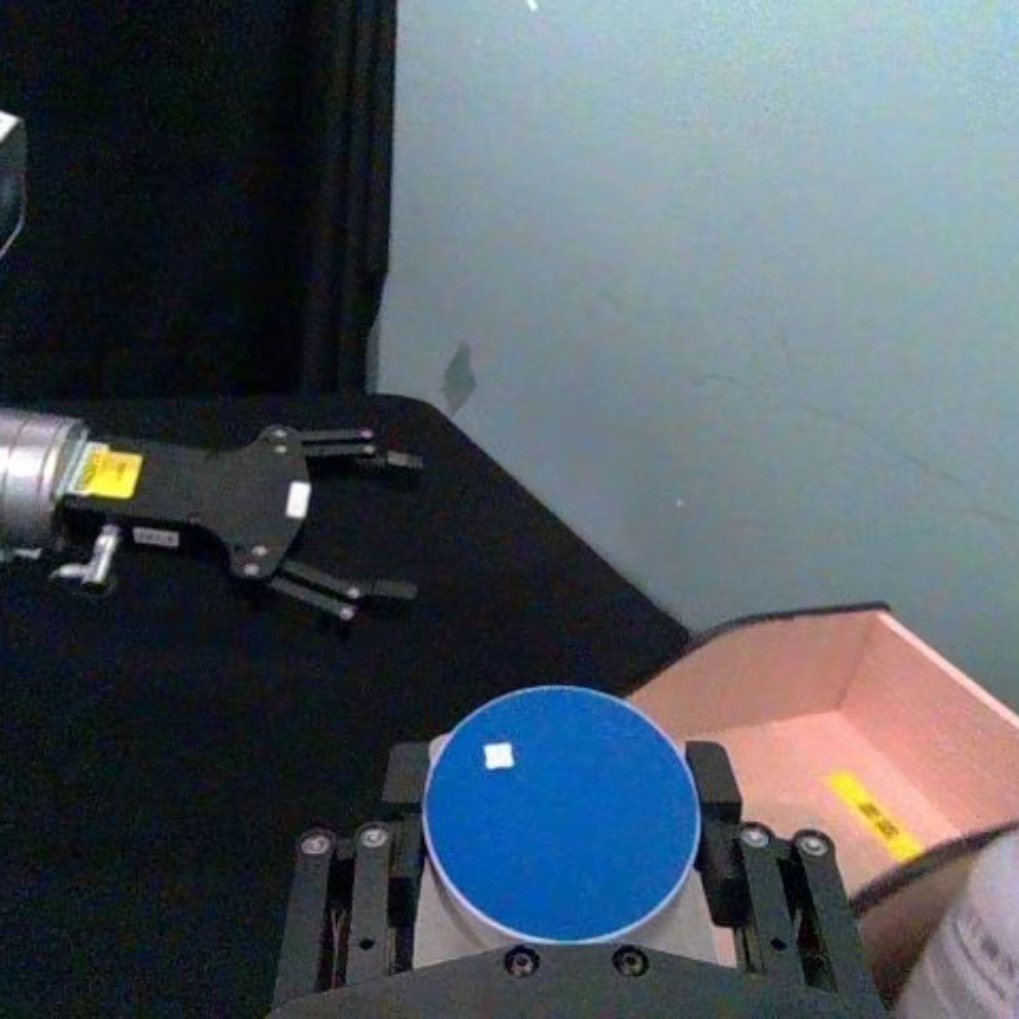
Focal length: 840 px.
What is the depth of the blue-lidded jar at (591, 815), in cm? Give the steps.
True size ≈ 4.5 cm
Opposite edges: (423, 815), (699, 815)
Apparent size = 699 − 423 = 276 px
Depth = focal length × true size ÷ apparent size = 840 × 4.5 ÷ 276 = 13.7 cm
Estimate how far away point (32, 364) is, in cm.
85.8
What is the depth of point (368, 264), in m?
0.954
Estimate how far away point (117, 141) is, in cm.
81.7
